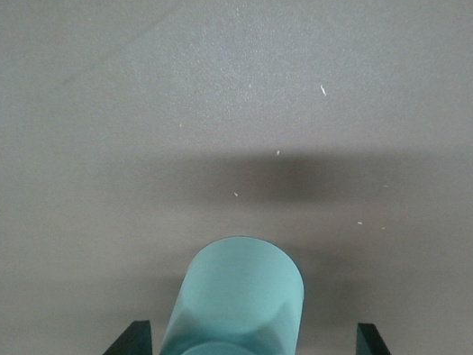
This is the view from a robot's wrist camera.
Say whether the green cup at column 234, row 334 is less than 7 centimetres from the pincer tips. Yes.
